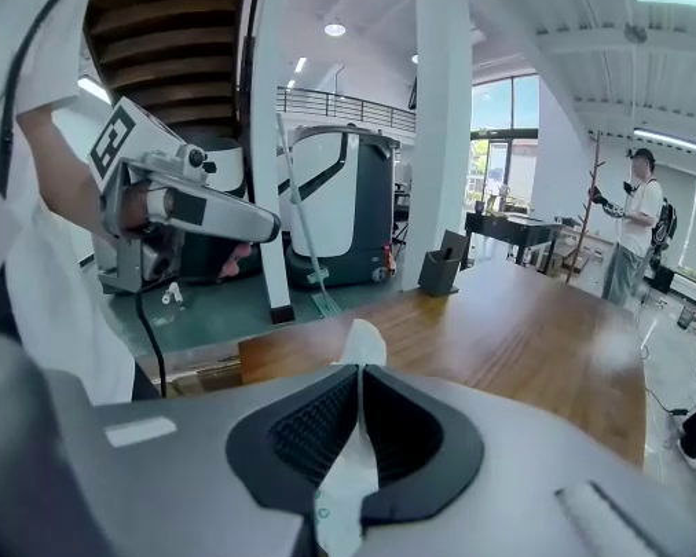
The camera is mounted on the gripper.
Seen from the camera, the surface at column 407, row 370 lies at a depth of 312 mm.
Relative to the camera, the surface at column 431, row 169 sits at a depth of 941 mm.
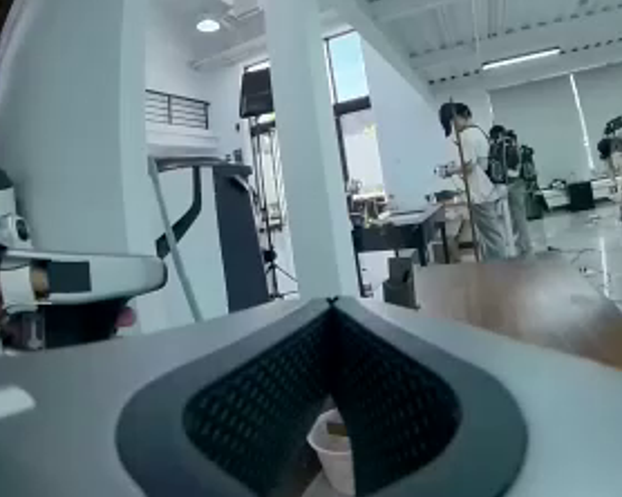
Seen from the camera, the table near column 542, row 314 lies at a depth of 771 mm.
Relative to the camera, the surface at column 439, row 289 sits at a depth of 1138 mm.
